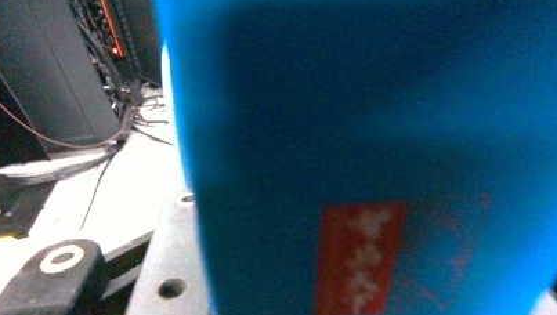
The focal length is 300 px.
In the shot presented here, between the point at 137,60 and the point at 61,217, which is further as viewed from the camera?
the point at 137,60

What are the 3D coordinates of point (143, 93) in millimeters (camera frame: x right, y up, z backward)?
(-844, 401, -1858)

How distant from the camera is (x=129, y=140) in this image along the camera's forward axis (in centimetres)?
153.5

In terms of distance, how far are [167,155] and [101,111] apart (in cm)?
35.1

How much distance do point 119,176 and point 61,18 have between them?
0.649m

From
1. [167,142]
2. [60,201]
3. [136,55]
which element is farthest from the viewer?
[136,55]

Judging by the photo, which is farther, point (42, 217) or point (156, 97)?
point (156, 97)

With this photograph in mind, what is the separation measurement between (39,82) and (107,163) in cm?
42.0

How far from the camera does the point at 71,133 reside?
133.1cm

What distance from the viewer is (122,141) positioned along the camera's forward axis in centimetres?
149.8

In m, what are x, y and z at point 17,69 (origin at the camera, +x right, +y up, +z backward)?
(-0.971, 0.327, -1.103)

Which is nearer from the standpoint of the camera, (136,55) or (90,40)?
(90,40)

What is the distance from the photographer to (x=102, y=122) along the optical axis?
138.4 cm

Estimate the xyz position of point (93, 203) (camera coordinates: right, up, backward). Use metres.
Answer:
(-0.753, -0.189, -1.208)

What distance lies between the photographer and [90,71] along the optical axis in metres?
1.244

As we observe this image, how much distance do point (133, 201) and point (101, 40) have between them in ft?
2.843

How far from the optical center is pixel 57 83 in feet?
3.934

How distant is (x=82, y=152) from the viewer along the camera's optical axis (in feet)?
4.574

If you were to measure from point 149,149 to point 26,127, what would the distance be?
18.80 inches

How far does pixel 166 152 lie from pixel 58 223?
521 millimetres

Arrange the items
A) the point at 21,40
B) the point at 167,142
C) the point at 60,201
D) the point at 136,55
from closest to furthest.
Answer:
the point at 21,40
the point at 60,201
the point at 167,142
the point at 136,55

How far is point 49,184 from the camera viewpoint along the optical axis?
128.0 centimetres

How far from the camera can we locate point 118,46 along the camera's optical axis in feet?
5.352
